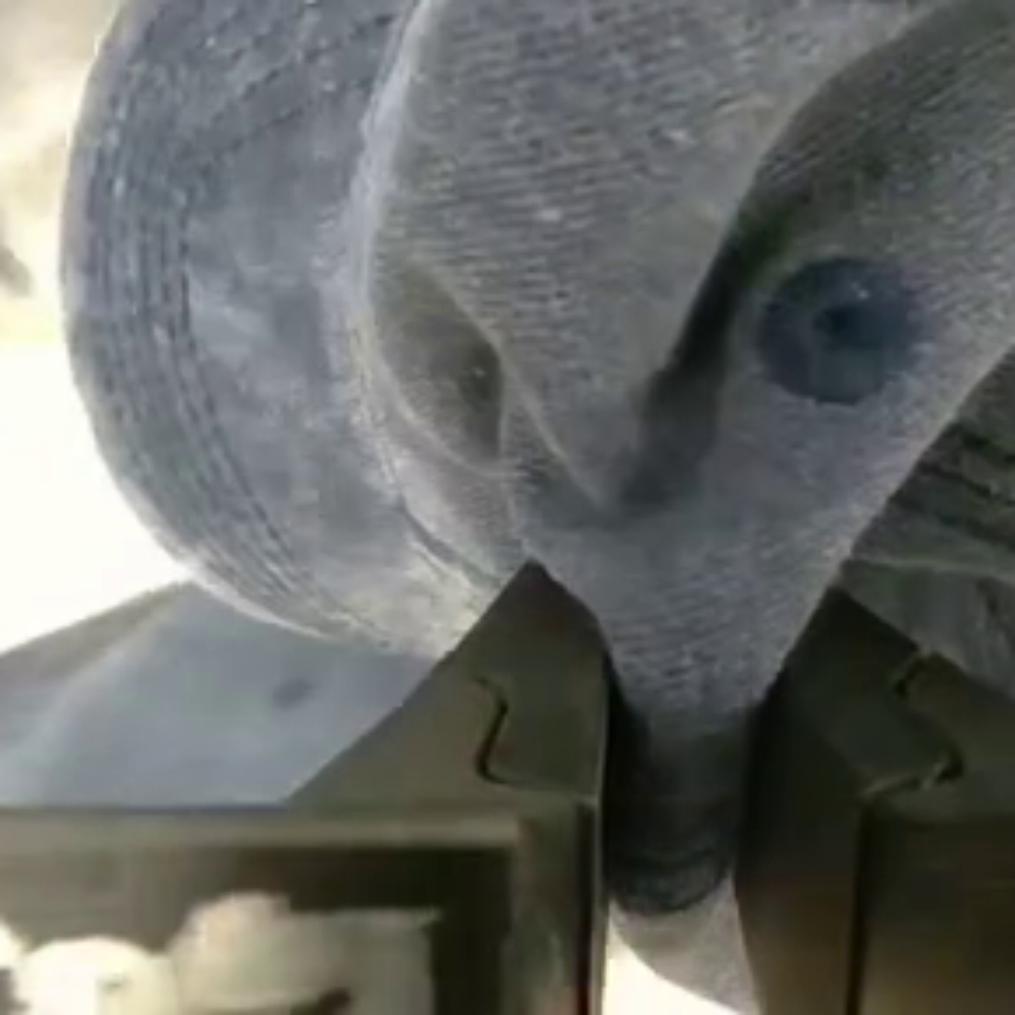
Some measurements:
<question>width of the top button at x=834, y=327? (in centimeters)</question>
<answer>1</answer>
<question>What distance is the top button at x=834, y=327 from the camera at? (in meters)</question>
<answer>0.08</answer>
